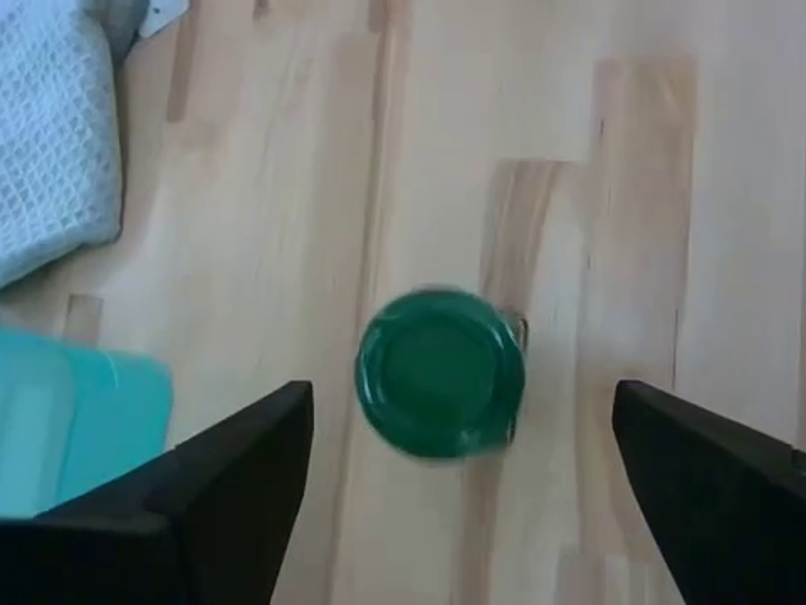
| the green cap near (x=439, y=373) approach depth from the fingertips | 30 mm |
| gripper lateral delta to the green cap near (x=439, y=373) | left: 4 mm |
